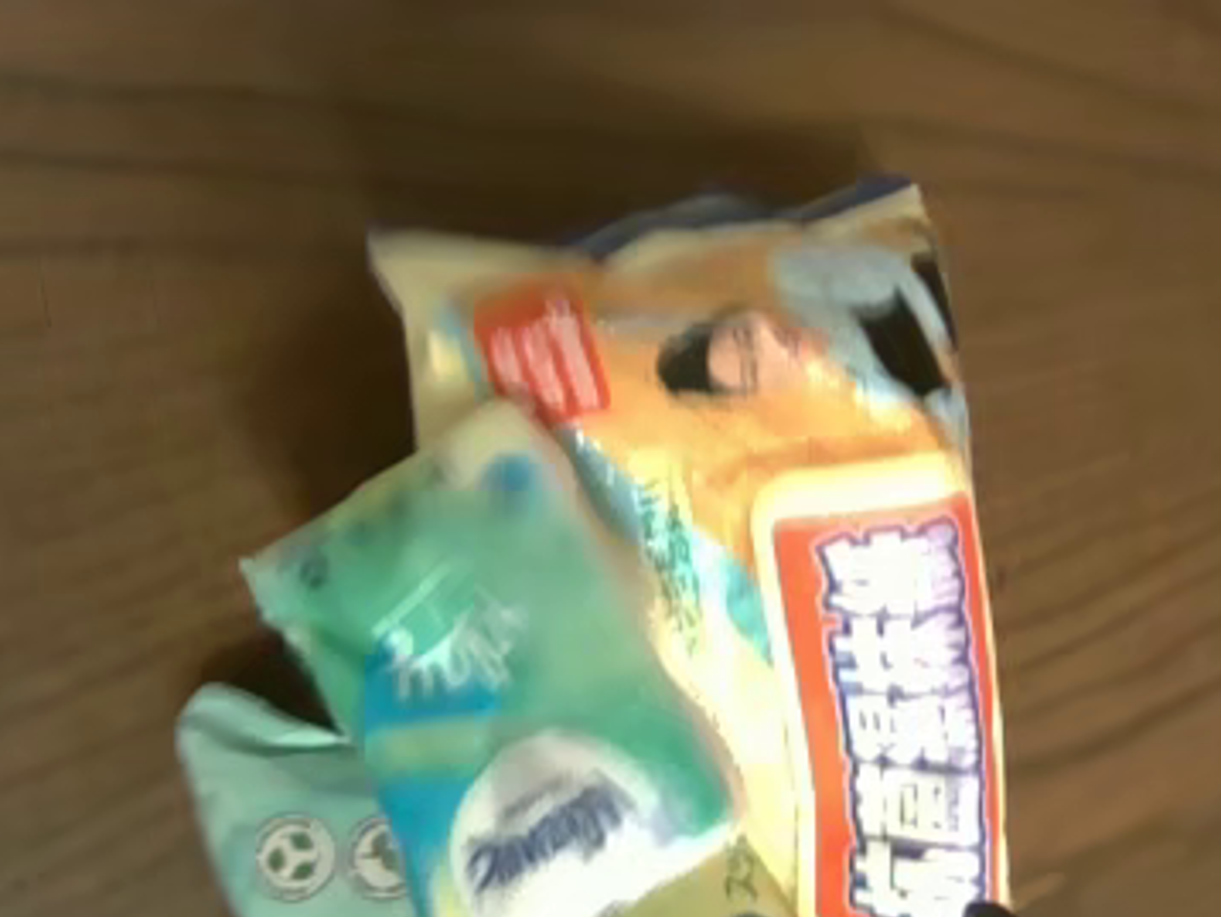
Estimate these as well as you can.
Q1. Tell me the width of the teal packet near (445, 594) in the real world. (in millimeters)
A1. 43

Q2. Give me the longest visible dimension of the teal packet near (445, 594). (in millimeters)
A2. 70

